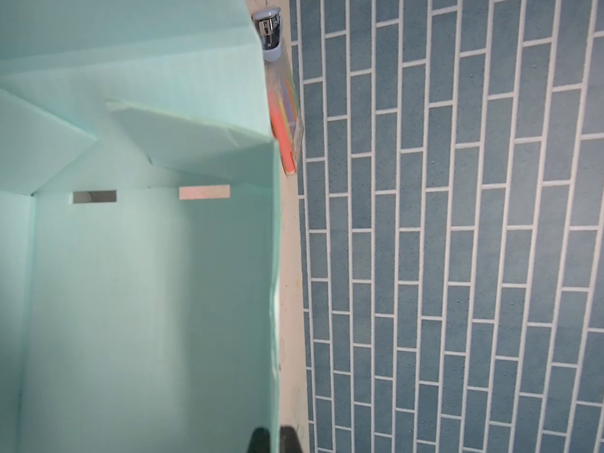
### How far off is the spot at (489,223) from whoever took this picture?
0.573 meters

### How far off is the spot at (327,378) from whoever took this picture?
0.675 meters

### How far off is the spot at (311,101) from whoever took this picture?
0.614 meters

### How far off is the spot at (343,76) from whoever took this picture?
0.596 meters

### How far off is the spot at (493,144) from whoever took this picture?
0.559 meters

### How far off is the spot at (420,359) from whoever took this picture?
0.626 meters

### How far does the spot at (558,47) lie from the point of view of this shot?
0.529 meters

